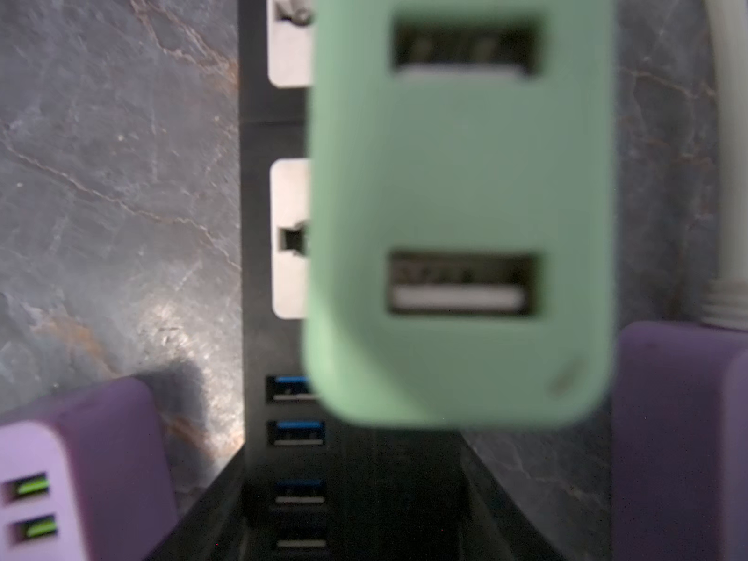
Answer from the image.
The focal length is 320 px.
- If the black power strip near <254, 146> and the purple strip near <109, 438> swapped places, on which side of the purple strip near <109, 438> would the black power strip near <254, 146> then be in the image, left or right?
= left
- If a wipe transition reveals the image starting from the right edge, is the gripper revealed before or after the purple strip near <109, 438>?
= before
